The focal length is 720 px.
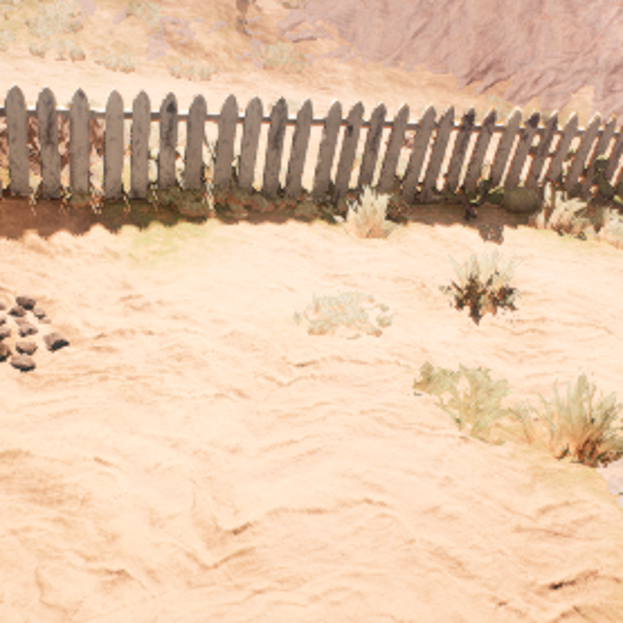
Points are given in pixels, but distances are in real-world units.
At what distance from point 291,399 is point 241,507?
0.90 metres

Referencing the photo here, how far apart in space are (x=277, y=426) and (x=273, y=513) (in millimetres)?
672

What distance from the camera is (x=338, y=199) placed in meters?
7.22

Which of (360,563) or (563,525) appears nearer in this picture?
(360,563)

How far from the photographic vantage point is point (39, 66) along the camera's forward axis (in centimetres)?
1053

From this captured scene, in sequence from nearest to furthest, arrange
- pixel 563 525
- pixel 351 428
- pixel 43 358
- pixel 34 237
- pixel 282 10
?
pixel 563 525, pixel 351 428, pixel 43 358, pixel 34 237, pixel 282 10

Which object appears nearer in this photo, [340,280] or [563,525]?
[563,525]

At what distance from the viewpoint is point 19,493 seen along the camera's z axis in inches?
130

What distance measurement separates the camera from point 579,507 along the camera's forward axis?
12.0 ft

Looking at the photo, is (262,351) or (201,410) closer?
(201,410)

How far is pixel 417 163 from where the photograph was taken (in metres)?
7.61

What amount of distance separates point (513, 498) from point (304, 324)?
6.12 ft

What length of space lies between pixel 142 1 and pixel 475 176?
7.01m

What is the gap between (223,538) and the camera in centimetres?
327

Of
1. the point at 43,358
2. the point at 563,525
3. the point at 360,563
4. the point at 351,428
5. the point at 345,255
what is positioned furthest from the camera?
the point at 345,255

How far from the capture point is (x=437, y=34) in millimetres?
13903

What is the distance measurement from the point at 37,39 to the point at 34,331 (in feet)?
27.1

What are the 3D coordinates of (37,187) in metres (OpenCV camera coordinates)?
(-2.32, -0.99, 6.08)

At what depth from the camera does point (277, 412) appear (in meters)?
4.03

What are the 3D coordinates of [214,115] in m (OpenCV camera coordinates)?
(-0.87, -1.61, 6.51)

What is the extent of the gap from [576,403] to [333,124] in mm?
3935

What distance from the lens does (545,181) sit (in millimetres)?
8392

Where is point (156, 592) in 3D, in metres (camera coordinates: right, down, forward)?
(-0.69, 1.24, 2.95)
